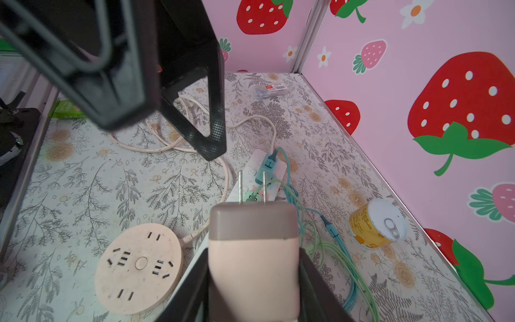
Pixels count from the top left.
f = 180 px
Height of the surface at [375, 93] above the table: 4.4 inches
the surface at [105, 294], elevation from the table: 1.2 inches
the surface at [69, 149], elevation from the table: 0.0 inches
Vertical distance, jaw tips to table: 8.8 inches
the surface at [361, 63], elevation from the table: 5.6 inches
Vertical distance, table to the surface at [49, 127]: 0.0 inches
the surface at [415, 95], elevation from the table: 6.5 inches
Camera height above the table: 12.9 inches
